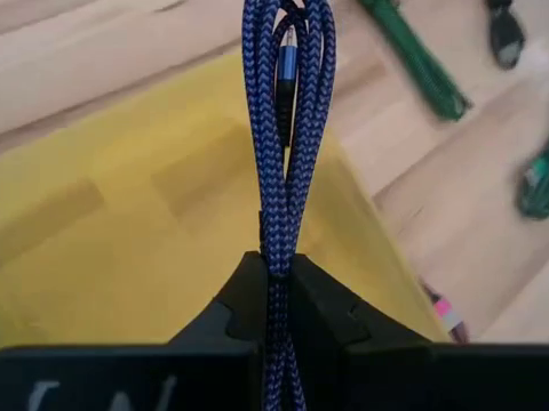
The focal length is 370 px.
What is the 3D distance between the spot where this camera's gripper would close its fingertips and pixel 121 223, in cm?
13.4

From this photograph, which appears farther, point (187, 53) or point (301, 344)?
point (187, 53)

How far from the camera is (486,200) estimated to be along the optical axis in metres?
0.316

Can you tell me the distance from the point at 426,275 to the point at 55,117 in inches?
10.72

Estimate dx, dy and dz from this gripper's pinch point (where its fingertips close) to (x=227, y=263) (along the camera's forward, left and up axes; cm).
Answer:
(11.8, 3.1, -1.6)

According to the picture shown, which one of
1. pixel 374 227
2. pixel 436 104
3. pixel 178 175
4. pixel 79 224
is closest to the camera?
pixel 79 224

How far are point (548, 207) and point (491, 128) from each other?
3.24 inches

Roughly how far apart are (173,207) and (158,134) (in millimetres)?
46

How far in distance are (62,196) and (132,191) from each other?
0.125ft

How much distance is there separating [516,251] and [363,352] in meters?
0.323

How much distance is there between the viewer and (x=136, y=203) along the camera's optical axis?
0.214m

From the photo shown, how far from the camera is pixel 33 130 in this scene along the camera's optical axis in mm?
198

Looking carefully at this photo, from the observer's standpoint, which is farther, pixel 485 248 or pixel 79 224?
pixel 485 248

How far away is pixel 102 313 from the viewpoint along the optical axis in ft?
0.650

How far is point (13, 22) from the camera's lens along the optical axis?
0.202 metres

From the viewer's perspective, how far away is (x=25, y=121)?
0.648 ft

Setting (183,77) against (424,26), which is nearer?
(183,77)

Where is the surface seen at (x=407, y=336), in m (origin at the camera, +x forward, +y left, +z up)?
(0.063, -0.022, -0.022)

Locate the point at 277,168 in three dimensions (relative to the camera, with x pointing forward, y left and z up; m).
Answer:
(0.097, 0.000, 0.010)

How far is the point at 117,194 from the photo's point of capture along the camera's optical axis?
21.0cm

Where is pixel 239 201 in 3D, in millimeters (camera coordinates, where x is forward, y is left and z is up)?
(237, 23, 3)

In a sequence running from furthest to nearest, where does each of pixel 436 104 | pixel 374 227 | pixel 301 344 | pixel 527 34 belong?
pixel 527 34 > pixel 436 104 > pixel 374 227 > pixel 301 344

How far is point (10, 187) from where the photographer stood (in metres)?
0.190

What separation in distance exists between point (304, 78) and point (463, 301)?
0.260m

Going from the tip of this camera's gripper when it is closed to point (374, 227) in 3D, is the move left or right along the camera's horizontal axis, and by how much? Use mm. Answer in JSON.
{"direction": "right", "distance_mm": 70}

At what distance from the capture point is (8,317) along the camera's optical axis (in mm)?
181

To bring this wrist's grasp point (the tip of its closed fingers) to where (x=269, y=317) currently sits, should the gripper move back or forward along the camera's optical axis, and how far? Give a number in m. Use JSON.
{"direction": "back", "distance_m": 0.019}
